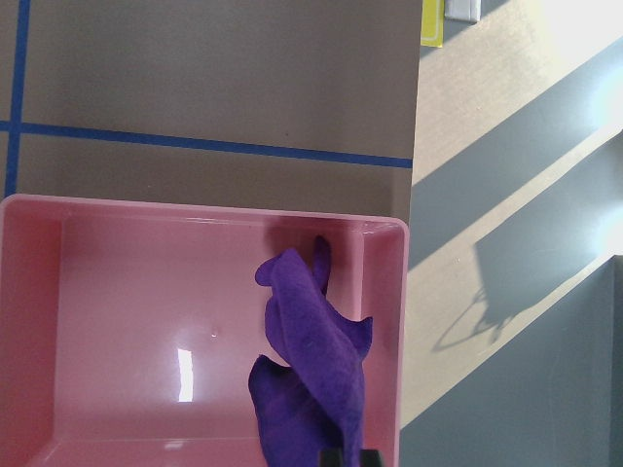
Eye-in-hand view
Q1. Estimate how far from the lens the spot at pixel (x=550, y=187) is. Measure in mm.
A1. In this image, the depth of the spot at pixel (x=550, y=187) is roughly 1444 mm.

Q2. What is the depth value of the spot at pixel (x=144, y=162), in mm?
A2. The spot at pixel (x=144, y=162) has a depth from the camera of 450 mm.

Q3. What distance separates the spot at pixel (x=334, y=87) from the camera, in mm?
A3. The camera's distance to the spot at pixel (x=334, y=87) comes out to 480 mm.

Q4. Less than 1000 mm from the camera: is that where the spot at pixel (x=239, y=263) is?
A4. Yes

